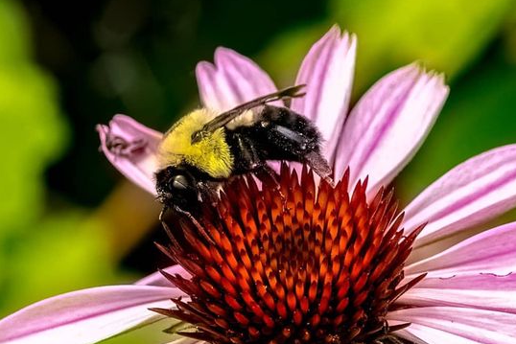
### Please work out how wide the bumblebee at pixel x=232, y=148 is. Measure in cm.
Approximately 0.8cm.

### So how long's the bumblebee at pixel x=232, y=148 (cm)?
Roughly 2.1cm.

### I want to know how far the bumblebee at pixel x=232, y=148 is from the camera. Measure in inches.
The bumblebee at pixel x=232, y=148 sits about 8.5in away.

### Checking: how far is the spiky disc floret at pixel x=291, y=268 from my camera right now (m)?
Depth: 0.214m.

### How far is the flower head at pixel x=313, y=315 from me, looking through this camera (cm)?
Approximately 20.8cm.

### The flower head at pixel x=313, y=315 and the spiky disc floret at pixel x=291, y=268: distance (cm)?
Just about 0.9cm.

